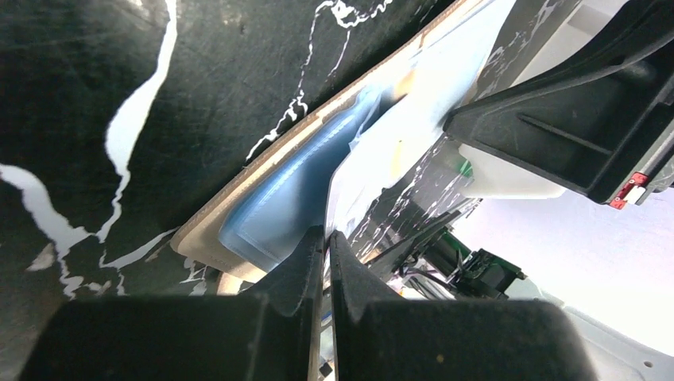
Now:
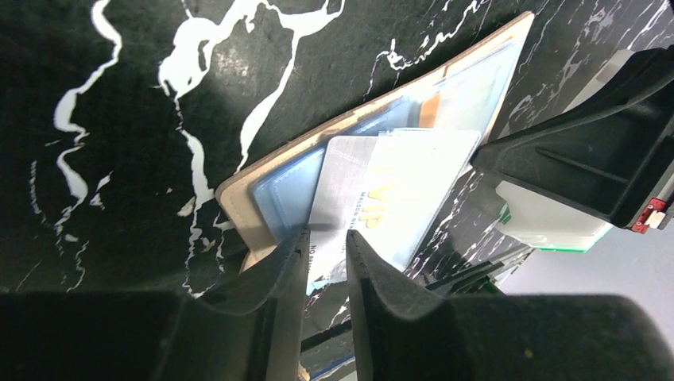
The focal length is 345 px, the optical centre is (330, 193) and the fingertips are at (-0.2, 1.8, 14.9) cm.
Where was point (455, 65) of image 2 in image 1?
[434, 31]
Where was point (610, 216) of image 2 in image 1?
[588, 190]
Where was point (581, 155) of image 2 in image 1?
[564, 121]
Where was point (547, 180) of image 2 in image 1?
[525, 150]
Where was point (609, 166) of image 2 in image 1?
[591, 134]
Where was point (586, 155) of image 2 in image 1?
[569, 122]
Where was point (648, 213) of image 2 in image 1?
[629, 188]
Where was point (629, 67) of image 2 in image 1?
[624, 16]
